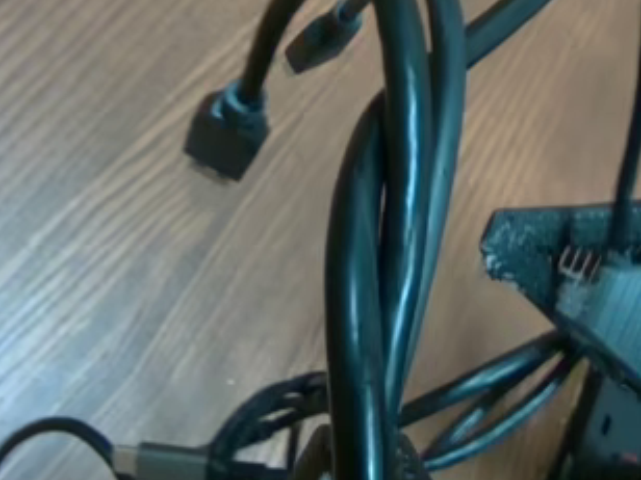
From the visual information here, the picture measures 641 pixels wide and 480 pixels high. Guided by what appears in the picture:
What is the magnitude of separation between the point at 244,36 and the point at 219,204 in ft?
0.432

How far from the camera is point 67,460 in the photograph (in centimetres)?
37.2

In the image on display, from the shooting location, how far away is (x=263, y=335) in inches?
16.94

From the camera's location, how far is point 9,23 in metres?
0.429

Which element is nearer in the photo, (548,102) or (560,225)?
(560,225)

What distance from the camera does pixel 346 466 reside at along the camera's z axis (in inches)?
3.06

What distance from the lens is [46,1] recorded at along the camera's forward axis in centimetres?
44.2

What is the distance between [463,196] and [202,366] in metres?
0.237

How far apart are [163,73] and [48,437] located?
0.235m

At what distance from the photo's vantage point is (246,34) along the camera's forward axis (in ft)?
1.607

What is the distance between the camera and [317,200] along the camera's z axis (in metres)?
0.472

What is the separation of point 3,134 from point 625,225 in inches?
13.82

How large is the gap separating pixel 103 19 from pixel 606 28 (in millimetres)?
475

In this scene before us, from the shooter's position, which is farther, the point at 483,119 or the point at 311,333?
the point at 483,119

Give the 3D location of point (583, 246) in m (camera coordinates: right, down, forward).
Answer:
(0.083, 0.002, 0.206)

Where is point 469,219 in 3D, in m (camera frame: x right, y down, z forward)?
(0.115, -0.016, 0.514)

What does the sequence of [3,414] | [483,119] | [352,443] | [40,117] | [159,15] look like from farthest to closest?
[483,119] → [159,15] → [40,117] → [3,414] → [352,443]

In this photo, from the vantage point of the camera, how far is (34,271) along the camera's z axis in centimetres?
39.4

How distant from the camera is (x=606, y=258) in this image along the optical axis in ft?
0.683

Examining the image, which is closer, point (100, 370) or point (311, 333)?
point (100, 370)

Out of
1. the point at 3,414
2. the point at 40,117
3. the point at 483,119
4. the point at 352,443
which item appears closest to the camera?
the point at 352,443

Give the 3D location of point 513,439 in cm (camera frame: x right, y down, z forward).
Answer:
(13.7, 14.1, 47.3)

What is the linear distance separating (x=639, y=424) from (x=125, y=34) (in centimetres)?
45.5
